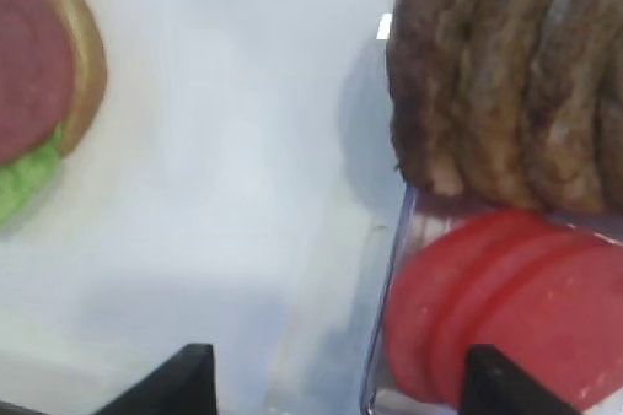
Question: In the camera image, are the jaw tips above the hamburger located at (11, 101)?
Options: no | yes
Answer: no

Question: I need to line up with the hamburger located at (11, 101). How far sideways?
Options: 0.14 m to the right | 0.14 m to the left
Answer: 0.14 m to the left

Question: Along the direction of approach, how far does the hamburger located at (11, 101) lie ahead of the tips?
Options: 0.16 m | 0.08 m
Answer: 0.16 m

